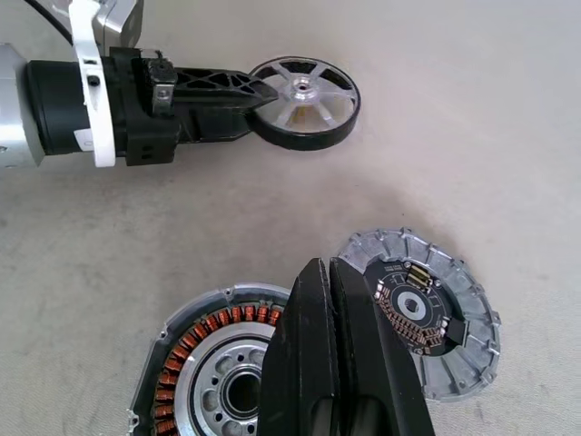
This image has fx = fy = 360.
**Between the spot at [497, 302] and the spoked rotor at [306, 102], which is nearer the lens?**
spot at [497, 302]

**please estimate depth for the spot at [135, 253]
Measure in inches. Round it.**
8

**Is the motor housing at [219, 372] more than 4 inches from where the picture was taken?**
Yes

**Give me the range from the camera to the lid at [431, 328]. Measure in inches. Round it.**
7

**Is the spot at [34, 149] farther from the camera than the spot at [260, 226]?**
No

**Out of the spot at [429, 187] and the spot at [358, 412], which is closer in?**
spot at [358, 412]

